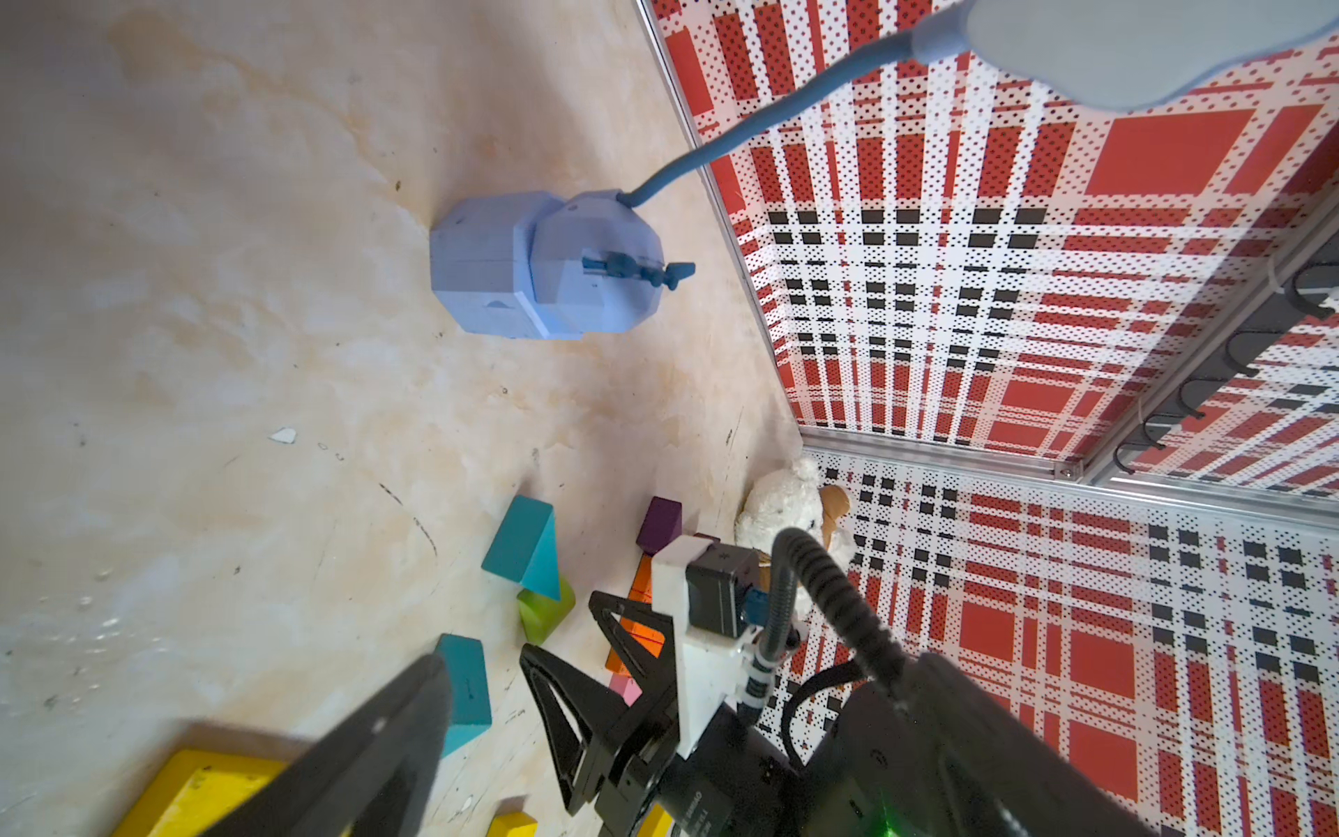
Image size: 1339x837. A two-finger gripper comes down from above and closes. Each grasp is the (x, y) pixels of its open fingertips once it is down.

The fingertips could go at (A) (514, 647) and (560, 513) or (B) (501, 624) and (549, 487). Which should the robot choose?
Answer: B

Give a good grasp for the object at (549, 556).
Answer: [[481, 613], [549, 476]]

